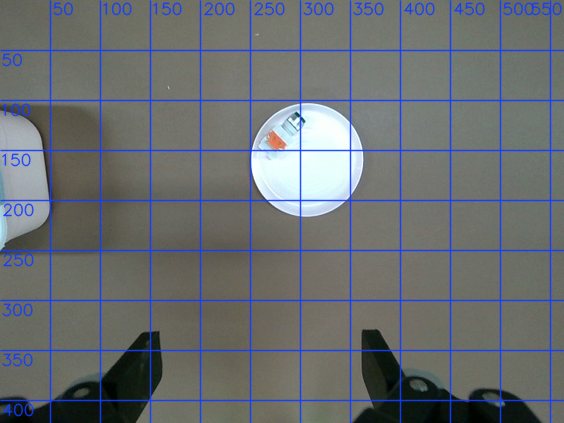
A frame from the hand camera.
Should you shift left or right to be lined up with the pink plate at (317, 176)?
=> Right
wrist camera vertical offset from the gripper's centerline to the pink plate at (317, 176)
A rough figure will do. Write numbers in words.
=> Up seventy-two millimetres
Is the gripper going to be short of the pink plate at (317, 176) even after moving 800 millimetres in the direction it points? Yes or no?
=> No
